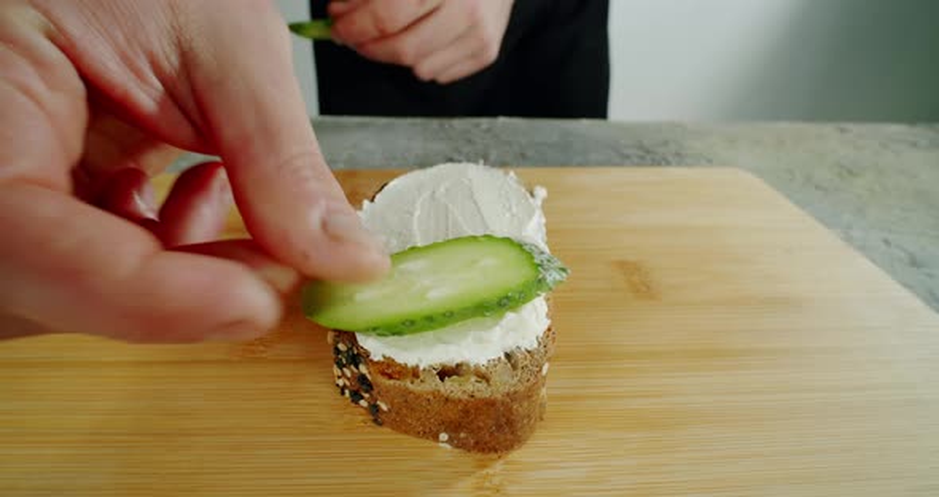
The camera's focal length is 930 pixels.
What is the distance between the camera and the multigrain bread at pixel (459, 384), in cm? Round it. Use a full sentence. The image puts the multigrain bread at pixel (459, 384) at a depth of 24cm.
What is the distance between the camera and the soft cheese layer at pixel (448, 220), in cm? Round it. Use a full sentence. The image puts the soft cheese layer at pixel (448, 220) at a depth of 27cm.
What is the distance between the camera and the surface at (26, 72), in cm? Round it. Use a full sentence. The image puts the surface at (26, 72) at a depth of 21cm.
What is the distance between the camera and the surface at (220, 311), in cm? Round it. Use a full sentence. The image puts the surface at (220, 311) at a depth of 18cm.
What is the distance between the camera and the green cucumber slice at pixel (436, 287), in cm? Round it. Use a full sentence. The image puts the green cucumber slice at pixel (436, 287) at a depth of 23cm.
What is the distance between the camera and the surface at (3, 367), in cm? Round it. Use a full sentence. The image puts the surface at (3, 367) at a depth of 26cm.
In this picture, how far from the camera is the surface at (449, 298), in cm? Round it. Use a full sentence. The image puts the surface at (449, 298) at a depth of 22cm.
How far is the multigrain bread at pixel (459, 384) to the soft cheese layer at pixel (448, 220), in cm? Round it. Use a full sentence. The distance from the multigrain bread at pixel (459, 384) to the soft cheese layer at pixel (448, 220) is 5cm.
